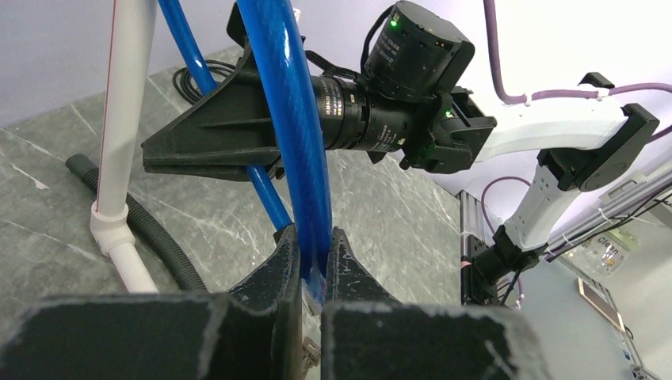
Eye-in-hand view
At what distance from the camera does the spot at (x=93, y=242) appear?
Answer: 379 mm
Please tell me the depth of the spot at (x=299, y=118) as seen from the camera.
Answer: 95 mm
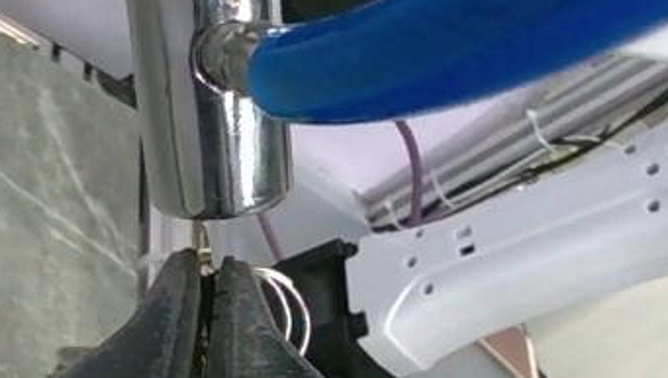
At what distance from the camera does the spot at (x=524, y=214) appear?
Answer: 415 mm
Please tell me the depth of the spot at (x=202, y=292) as seen from the camera.
Answer: 119 mm
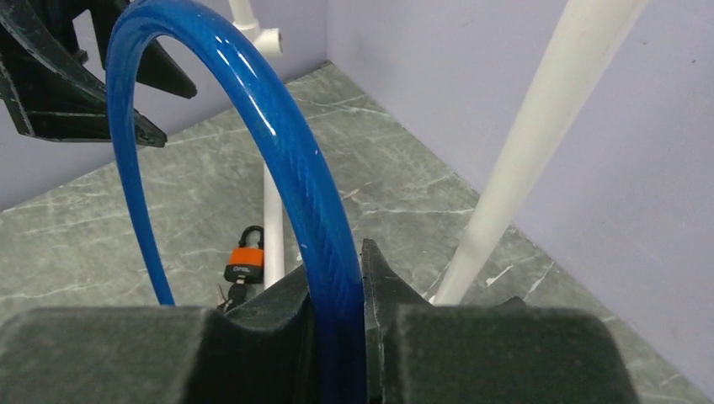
At what distance from the camera does the spot at (x=23, y=204) appear?
Answer: 540 mm
Please tell me the depth of the spot at (x=352, y=140) as seen from the camera.
Answer: 612 mm
